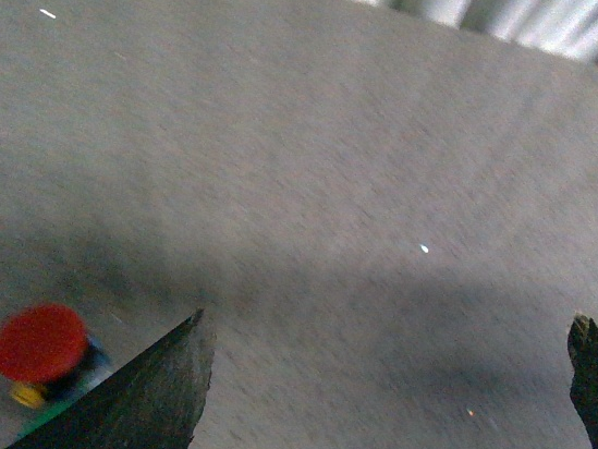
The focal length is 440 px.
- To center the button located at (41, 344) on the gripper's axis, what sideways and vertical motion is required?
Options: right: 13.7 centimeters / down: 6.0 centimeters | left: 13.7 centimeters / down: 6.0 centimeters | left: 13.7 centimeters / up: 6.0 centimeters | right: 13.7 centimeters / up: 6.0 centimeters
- left: 13.7 centimeters / down: 6.0 centimeters
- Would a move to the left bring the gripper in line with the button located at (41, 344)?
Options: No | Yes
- Yes
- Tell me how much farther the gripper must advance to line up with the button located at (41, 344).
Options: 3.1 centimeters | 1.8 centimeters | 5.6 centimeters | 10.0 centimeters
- 5.6 centimeters
